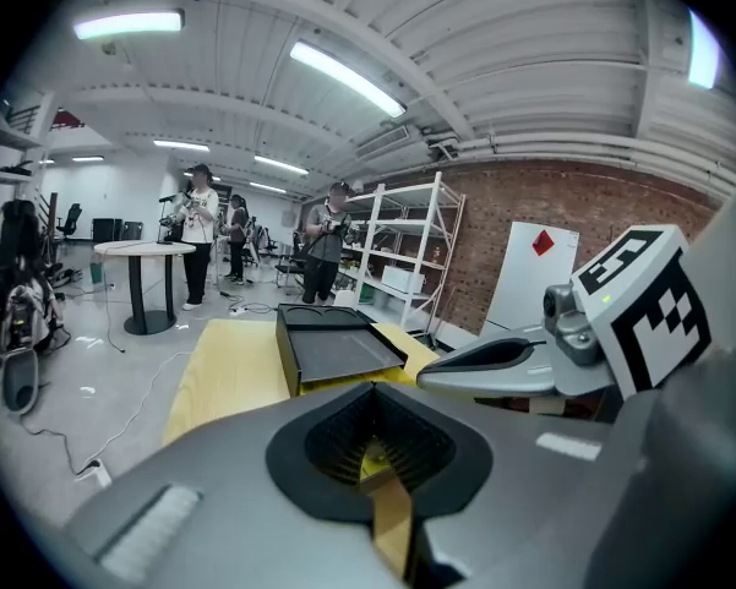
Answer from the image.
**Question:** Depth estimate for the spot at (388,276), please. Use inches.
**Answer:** about 410.8 in

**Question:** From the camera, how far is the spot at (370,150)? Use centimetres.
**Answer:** about 1079.9 cm

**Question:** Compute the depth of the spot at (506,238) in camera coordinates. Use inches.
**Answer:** about 291.6 in

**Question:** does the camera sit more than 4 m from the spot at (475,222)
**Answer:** yes

